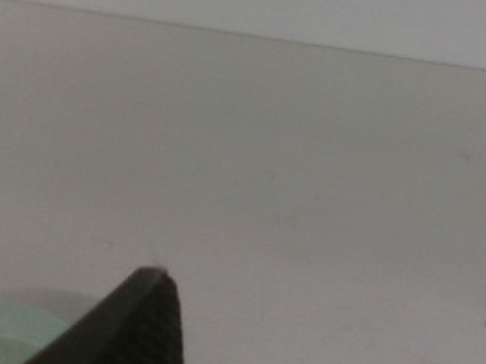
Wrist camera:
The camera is 40 cm above the table.
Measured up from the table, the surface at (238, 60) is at 0 cm.
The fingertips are 30 cm off the table.
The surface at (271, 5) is 3 cm above the table.
